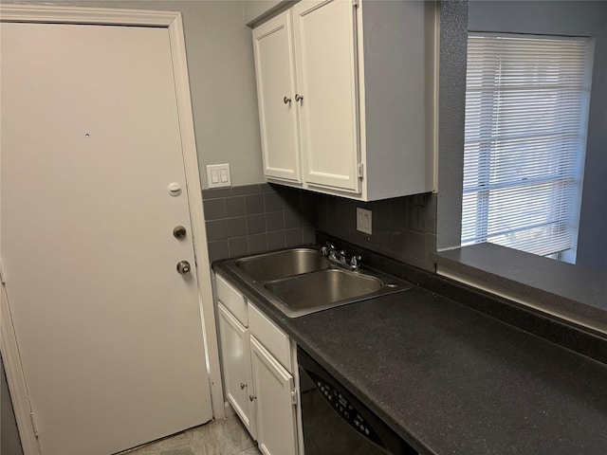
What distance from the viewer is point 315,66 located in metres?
1.67

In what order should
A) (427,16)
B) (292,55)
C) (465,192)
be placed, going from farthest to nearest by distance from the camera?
(465,192) → (292,55) → (427,16)

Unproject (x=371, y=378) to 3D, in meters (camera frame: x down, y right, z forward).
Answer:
(0.40, 0.18, 1.18)

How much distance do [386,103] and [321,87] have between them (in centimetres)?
28

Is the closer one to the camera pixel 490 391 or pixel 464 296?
pixel 490 391

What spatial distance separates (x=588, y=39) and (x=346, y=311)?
3.06m

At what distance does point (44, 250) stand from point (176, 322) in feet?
2.29

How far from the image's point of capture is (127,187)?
2062 mm

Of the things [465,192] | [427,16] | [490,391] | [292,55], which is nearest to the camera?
[490,391]

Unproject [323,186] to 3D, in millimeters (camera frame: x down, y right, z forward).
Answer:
(-164, 81, 1787)

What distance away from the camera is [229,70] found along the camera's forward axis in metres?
2.17

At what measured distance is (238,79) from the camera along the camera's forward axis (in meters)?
2.20

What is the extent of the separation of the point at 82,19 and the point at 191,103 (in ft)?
1.77

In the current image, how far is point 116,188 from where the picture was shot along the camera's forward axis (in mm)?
2045

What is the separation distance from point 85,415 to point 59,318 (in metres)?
0.52

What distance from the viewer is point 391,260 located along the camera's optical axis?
1955 mm

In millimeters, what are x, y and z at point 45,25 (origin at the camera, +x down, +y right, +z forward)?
(-822, -1049, 1828)

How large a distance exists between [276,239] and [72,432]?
1.38 metres

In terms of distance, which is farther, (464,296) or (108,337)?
(108,337)

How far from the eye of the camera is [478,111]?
10.2ft

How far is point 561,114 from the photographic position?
11.0 feet

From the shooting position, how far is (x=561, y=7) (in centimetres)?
312

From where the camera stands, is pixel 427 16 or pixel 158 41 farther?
pixel 158 41
